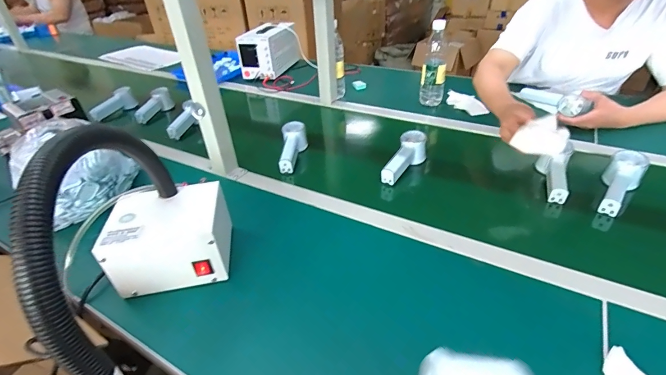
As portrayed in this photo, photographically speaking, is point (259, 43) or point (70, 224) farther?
point (259, 43)

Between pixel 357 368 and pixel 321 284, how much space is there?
138mm

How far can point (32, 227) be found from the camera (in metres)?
0.281

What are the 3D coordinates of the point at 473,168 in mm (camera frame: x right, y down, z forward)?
(392, -52, 987)

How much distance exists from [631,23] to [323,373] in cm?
116.0

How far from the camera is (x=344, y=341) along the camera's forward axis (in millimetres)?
558

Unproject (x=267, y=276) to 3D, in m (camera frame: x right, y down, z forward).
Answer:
(-0.104, 0.141, 0.561)

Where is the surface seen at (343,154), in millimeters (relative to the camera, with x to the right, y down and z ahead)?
(35, -113, 1223)

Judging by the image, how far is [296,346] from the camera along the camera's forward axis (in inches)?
21.42

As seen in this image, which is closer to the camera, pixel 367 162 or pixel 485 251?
pixel 485 251

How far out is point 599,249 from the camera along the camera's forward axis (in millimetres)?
716

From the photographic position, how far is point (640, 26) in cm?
94.7

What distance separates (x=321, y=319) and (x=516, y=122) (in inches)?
19.88

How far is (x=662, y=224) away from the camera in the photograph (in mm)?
652

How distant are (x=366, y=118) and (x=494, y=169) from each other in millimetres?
427

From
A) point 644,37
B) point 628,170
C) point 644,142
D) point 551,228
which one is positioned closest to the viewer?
point 628,170

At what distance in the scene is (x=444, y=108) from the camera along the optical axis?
3.509ft

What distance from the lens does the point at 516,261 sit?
546 millimetres

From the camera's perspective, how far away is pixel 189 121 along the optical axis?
102.5cm

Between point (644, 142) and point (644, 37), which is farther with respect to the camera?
point (644, 37)

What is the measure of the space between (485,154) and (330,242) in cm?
59.3

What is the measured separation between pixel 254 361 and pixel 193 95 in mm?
500

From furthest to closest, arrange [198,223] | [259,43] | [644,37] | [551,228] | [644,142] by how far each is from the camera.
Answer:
[259,43]
[644,37]
[644,142]
[551,228]
[198,223]
